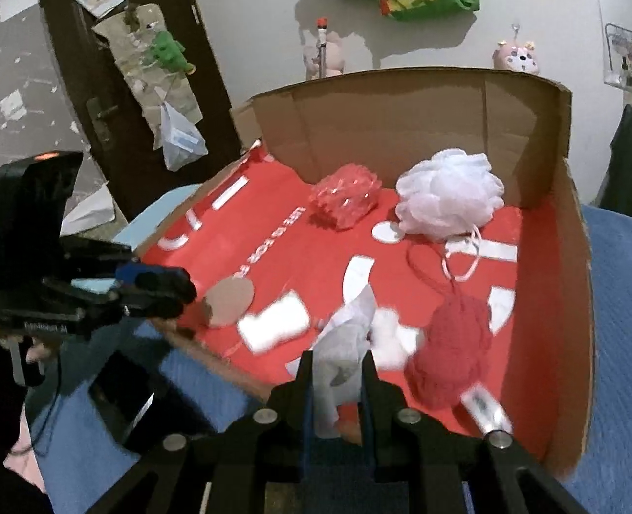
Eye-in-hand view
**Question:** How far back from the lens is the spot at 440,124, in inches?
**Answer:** about 9.8 in

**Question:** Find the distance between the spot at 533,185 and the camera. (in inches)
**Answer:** about 8.9 in

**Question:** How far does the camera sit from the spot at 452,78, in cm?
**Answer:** about 21.1 cm

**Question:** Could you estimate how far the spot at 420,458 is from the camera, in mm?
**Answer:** about 56 mm

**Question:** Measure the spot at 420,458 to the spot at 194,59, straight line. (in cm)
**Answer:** about 169.4 cm

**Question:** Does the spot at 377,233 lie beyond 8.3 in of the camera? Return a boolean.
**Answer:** true

